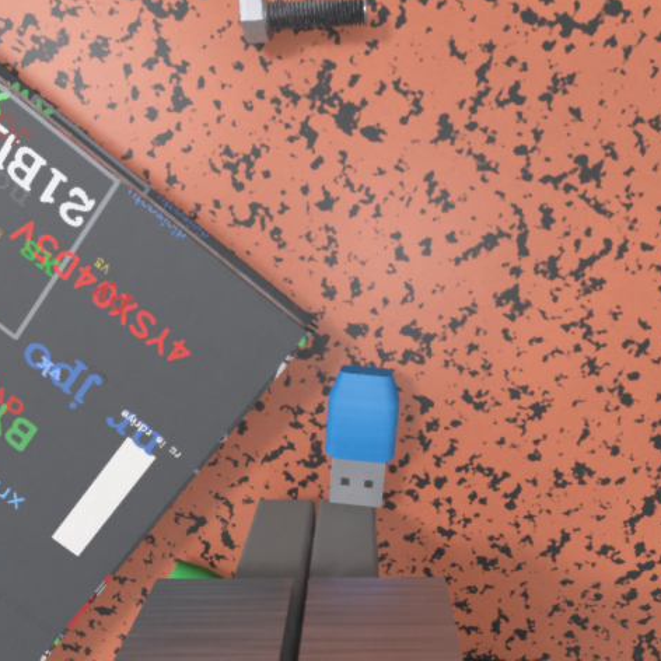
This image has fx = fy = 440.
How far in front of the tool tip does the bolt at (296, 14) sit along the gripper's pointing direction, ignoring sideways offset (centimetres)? 0.7
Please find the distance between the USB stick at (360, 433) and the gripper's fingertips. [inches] 1.1
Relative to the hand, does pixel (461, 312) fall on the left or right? right
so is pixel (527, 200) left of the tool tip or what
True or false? False
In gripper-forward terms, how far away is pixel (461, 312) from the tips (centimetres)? 0.5
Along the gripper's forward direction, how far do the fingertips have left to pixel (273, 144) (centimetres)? 1.1
